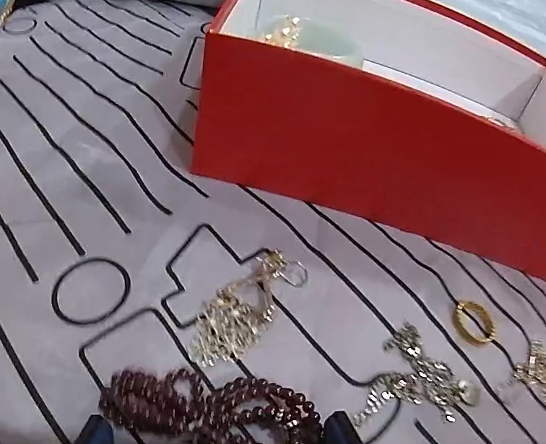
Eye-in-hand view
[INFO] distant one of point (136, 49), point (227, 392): point (136, 49)
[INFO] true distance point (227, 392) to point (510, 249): 14.9 centimeters
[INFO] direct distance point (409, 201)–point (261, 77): 7.9 centimeters
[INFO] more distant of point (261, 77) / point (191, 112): point (191, 112)
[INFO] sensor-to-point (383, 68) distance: 31.4 centimeters
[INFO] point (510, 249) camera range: 19.0 centimeters
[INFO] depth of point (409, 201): 18.2 centimeters
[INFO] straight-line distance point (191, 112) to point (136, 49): 7.8 centimeters
